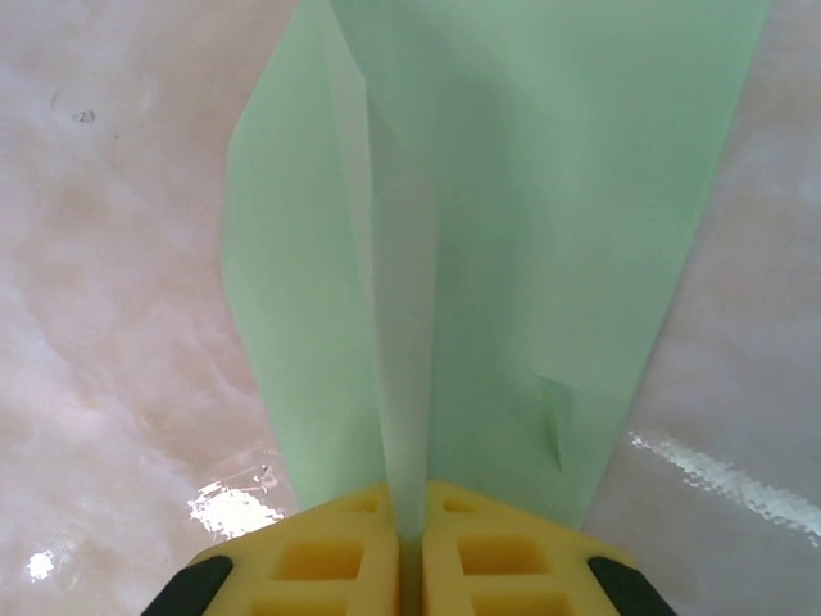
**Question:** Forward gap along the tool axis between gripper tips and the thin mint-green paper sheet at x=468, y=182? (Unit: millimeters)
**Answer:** 27 millimeters

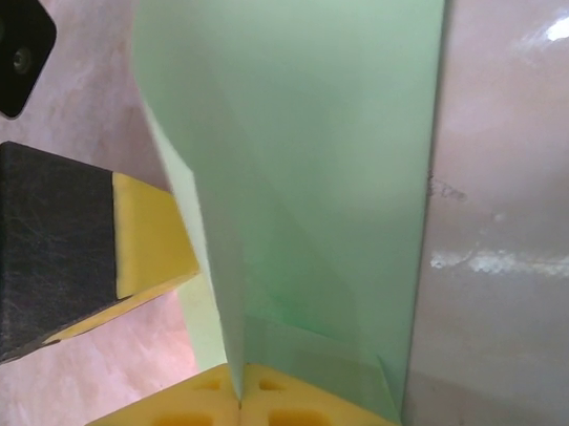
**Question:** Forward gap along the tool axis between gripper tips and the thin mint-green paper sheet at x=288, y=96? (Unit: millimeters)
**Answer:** 45 millimeters

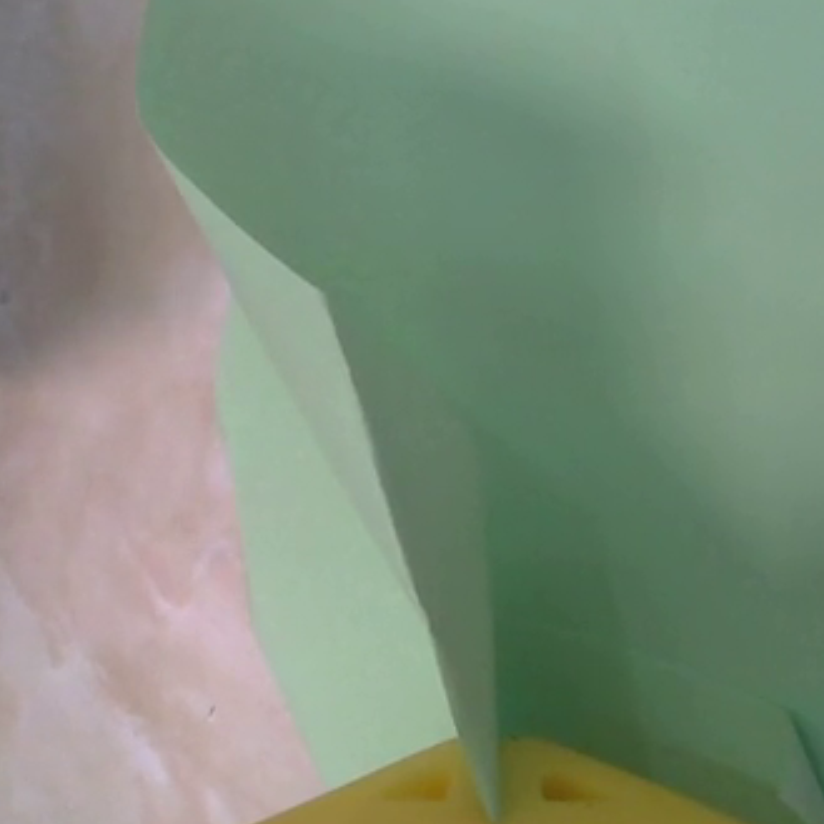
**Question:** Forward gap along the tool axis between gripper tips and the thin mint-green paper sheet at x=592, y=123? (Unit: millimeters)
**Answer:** 31 millimeters

